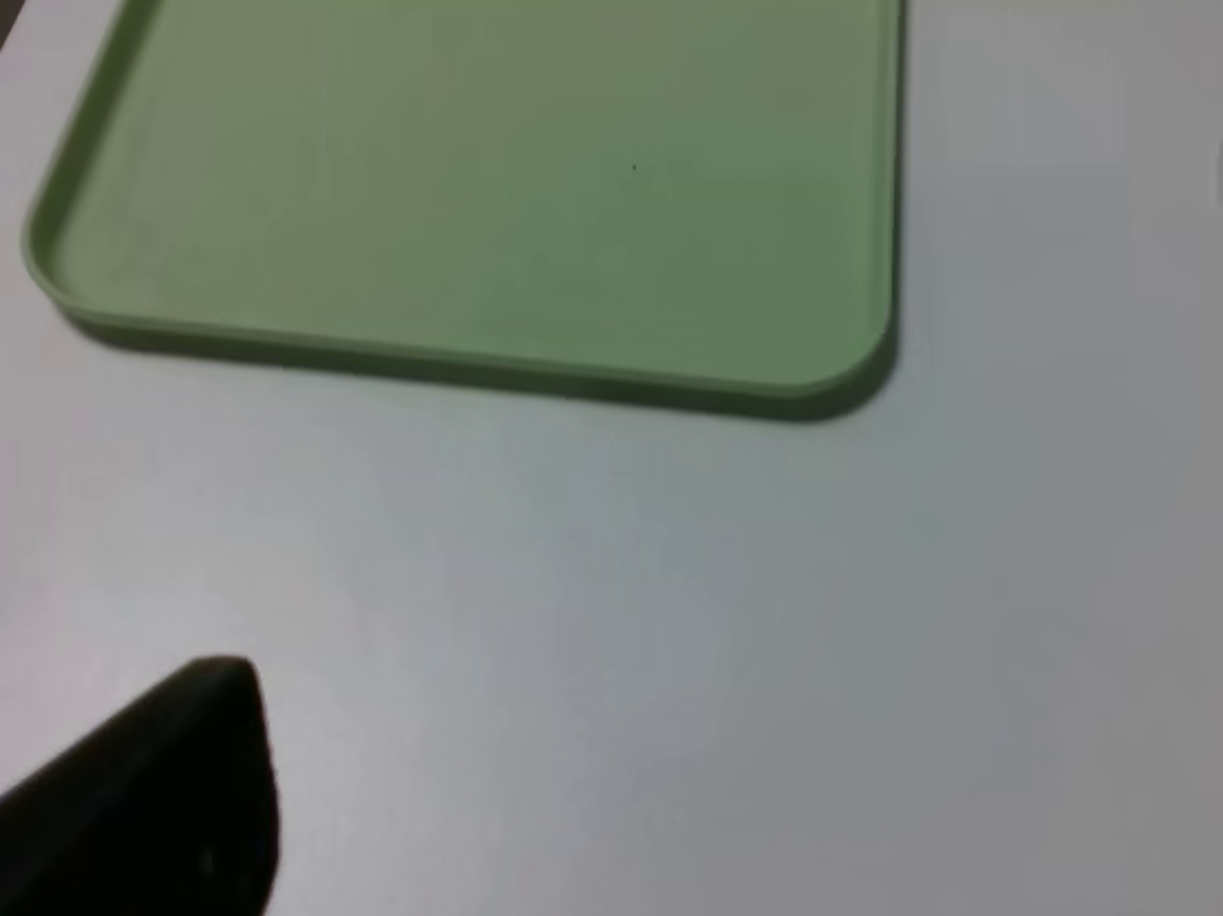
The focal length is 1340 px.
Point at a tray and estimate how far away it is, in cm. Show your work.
Location: (484, 115)
Opposite edges: (72, 123), (898, 148)
Apparent size = sqrt((898 - 72)^2 + (148 - 123)^2) = 826 px
True size: about 26.9 cm
Depth = focal length * true size / apparent size = 1340 * 26.9 / 826 = 43.6 cm
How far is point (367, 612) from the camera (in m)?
0.36
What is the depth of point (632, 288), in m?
0.42
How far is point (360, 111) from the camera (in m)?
0.45
